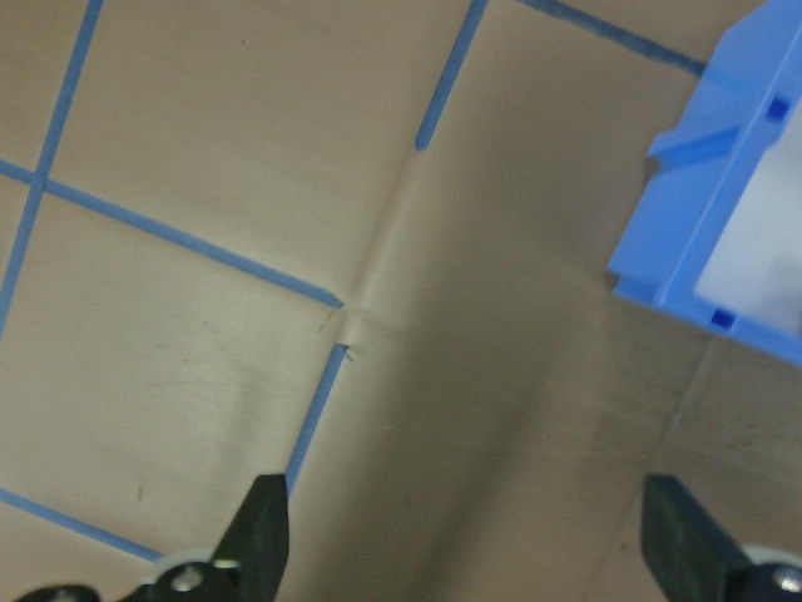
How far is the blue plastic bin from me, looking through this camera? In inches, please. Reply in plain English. The blue plastic bin sits about 15.0in away.
